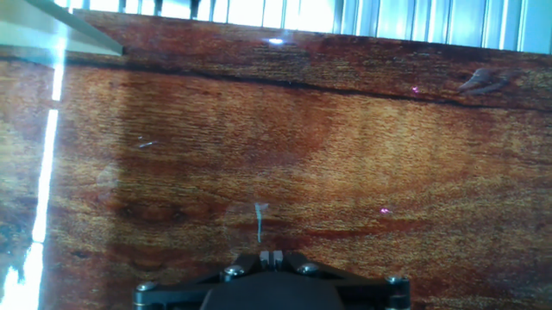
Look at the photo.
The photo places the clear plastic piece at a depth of 455 millimeters.
